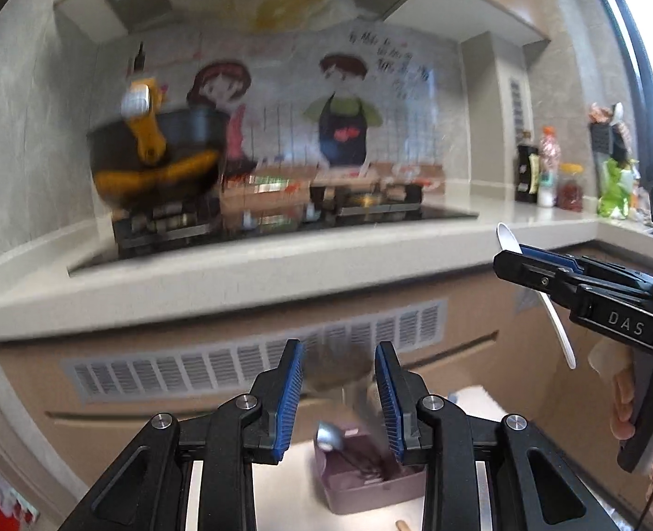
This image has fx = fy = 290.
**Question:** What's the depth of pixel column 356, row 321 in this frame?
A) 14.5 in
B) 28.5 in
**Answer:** A

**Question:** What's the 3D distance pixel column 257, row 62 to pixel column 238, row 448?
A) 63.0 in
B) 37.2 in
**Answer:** B

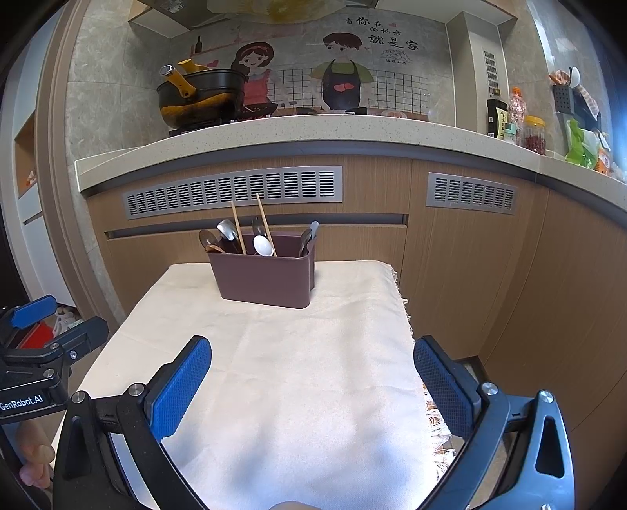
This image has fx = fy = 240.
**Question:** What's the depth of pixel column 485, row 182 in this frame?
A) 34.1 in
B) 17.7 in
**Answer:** B

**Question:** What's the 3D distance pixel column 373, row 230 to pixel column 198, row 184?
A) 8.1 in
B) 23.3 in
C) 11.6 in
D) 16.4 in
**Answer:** D

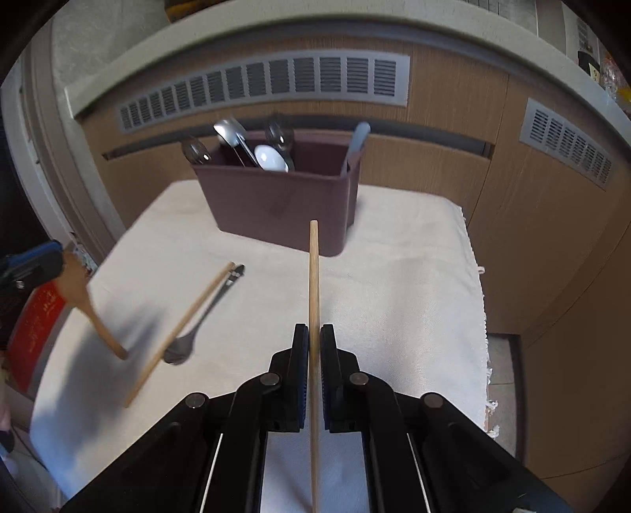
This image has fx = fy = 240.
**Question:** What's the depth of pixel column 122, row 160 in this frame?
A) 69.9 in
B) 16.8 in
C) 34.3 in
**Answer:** B

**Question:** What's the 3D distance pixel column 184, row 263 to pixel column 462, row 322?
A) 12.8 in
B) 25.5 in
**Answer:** A

